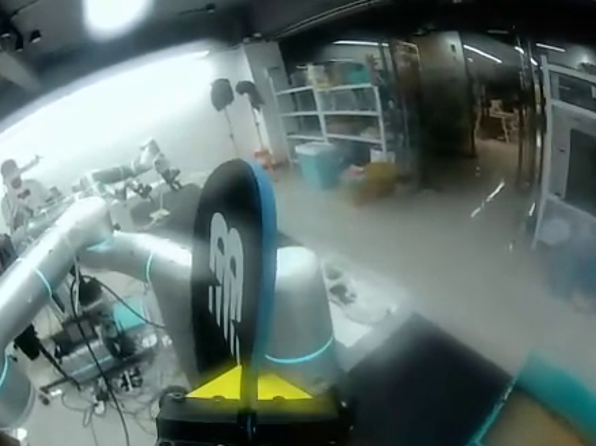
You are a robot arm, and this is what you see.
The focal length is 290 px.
front-most of point (383, 231), point (483, 176) - point (383, 231)
front-most of point (318, 372), point (112, 94) - point (318, 372)
front-most of point (462, 408), point (456, 292) - point (462, 408)
point (466, 129) camera distance - 4.59 m
point (483, 176) ↔ point (456, 292) distance - 2.91 m
